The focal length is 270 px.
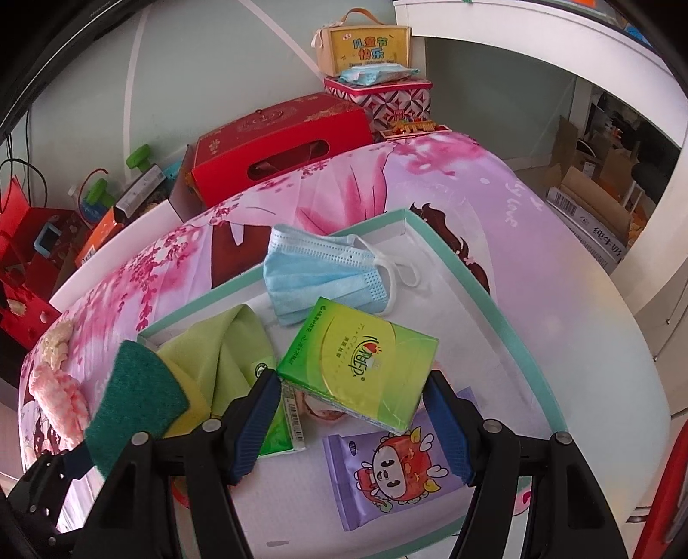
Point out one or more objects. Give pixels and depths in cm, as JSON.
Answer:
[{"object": "blue face mask", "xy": [317, 275], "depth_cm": 19.2}, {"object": "green tissue pack", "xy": [361, 361], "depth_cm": 10.9}, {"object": "green cloth", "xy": [219, 348], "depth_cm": 15.7}, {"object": "purple cartoon packet", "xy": [387, 477], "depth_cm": 12.4}]

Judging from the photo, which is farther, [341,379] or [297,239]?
[297,239]

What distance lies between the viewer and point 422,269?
21.9cm

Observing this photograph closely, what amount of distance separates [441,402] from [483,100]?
1082mm

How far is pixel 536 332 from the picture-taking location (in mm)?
175

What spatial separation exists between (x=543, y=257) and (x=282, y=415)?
268 millimetres

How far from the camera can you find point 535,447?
6.1 cm

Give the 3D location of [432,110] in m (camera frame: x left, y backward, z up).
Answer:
(-0.276, -0.669, 0.637)

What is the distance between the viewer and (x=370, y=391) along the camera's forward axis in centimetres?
10.2

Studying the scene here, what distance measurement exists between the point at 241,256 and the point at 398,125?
0.436m

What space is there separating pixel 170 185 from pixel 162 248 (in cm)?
25.7

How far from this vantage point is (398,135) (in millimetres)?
462

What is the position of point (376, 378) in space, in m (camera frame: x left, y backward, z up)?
(-0.011, -0.105, -0.031)

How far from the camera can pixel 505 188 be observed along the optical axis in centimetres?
26.8

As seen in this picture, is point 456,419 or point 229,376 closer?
point 456,419

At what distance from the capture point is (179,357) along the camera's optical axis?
0.505ft

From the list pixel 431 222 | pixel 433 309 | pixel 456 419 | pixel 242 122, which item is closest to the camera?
pixel 456 419

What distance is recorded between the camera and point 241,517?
13.4 cm
